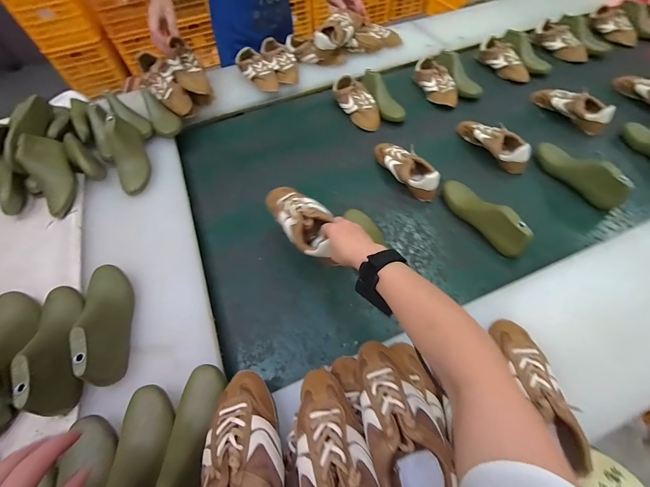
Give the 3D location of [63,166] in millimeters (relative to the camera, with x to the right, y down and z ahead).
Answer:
(-655, -193, 702)

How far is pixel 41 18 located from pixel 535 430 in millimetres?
2933

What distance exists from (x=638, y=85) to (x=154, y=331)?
1.474 meters

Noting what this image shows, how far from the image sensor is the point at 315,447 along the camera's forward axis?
0.329 metres

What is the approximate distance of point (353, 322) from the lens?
565 mm

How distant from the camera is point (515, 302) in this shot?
518 mm

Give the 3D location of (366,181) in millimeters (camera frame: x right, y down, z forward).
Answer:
(116, -172, 781)

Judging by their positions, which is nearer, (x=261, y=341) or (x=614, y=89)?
(x=261, y=341)

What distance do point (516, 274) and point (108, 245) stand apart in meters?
0.876

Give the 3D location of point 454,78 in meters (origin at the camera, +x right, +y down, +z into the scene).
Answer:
(0.423, -0.541, 0.918)

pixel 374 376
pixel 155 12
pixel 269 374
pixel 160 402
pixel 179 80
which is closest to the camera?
pixel 374 376

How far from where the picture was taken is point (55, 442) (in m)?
0.228

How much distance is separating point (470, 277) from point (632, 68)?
3.555 feet

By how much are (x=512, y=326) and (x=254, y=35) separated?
131.2 centimetres

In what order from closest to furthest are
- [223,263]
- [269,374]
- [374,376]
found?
1. [374,376]
2. [269,374]
3. [223,263]

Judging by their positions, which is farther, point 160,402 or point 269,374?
point 269,374

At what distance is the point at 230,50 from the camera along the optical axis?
112.6cm

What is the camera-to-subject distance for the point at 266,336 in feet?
1.842

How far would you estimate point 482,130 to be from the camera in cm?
77.3

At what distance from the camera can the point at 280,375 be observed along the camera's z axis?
1.711ft

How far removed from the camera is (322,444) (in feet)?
1.084

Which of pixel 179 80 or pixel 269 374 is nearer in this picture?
pixel 269 374

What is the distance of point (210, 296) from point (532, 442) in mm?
551
